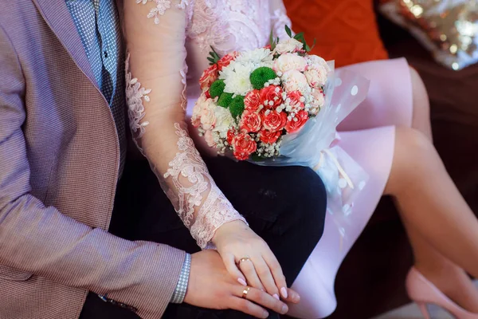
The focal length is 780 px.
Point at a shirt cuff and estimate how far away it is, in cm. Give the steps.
Position in the image: (182, 281)
Edge pixels: (176, 303), (190, 254)
Size in pixels = √((190 - 176)² + (303 - 254)²) = 51 px
True size ≈ 8.3 cm
Depth = focal length · true size / size in pixels = 780 · 8.3 / 51 = 126.9 cm
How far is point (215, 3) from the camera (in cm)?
151.9
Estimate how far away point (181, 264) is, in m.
1.278
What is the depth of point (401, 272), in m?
1.911
